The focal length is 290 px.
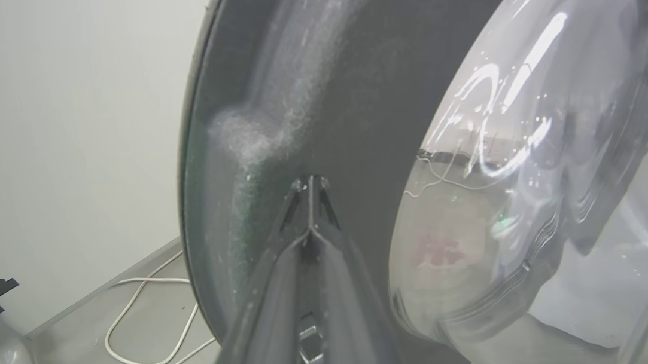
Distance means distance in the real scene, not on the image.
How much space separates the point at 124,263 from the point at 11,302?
245 millimetres

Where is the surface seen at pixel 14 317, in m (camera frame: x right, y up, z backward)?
(-0.743, -0.330, -0.654)

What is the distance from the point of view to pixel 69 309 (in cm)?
74.1

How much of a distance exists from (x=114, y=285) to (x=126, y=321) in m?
0.154

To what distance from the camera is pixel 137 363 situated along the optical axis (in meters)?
0.631

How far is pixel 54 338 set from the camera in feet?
2.307

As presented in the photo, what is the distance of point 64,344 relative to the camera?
0.687 m

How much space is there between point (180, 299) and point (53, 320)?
32.4cm

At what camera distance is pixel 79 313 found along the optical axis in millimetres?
761

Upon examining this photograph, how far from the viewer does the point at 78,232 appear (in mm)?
677

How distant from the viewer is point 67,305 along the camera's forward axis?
2.382 ft

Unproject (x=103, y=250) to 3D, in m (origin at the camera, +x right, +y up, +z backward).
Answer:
(-0.567, -0.176, -0.730)

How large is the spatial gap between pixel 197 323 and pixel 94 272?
0.311m

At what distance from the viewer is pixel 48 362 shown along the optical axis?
650mm

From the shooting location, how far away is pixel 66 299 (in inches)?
28.28

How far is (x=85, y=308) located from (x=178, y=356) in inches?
14.20

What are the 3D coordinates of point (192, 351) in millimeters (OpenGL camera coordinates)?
(-291, -376, -645)

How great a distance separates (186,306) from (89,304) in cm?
29.8
